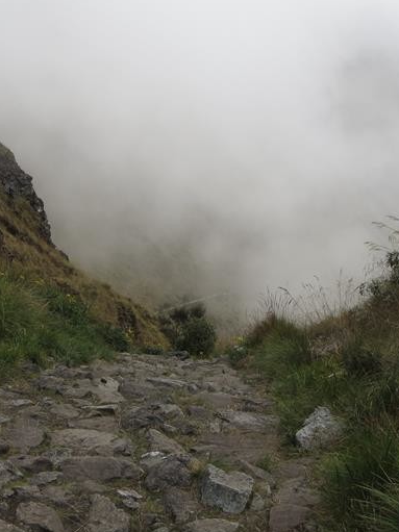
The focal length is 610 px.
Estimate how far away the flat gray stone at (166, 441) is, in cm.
468.8
